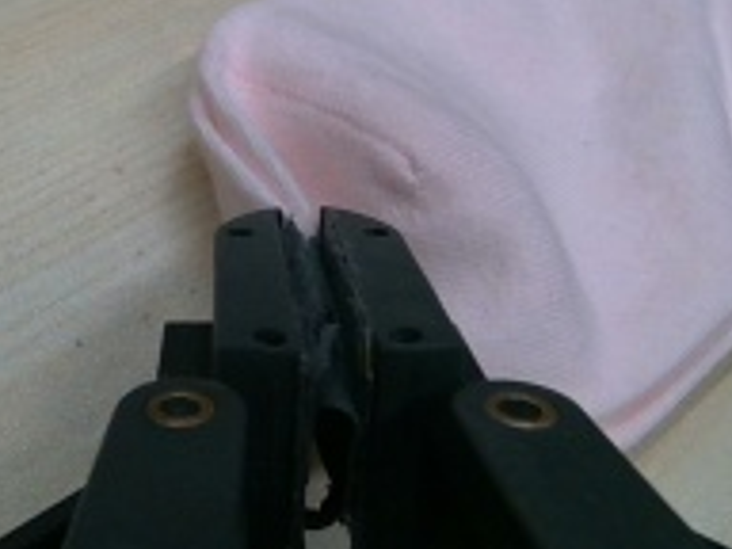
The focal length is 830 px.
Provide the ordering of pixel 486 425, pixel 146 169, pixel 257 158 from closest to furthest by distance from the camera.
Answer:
pixel 486 425 < pixel 257 158 < pixel 146 169

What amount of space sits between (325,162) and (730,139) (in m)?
0.078

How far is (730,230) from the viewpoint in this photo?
133 millimetres

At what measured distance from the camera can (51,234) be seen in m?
0.111

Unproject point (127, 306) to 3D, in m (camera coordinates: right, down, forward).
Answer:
(-0.033, 0.004, 0.110)

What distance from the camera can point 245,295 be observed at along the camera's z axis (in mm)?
80

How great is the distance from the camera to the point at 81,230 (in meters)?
0.113

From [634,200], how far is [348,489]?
0.243 feet

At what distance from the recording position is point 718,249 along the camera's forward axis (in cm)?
13.0

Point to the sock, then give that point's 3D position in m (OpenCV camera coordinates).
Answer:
(608, 104), at (0.039, -0.028, 0.144)

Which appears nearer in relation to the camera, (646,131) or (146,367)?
(146,367)

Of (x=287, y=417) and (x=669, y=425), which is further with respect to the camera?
(x=669, y=425)

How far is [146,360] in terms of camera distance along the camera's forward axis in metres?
0.107

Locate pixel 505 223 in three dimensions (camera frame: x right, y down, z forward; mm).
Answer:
(17, -7, 107)

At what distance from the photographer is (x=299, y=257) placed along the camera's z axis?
0.308ft

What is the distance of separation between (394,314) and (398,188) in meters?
0.029

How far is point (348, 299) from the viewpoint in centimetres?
8.3
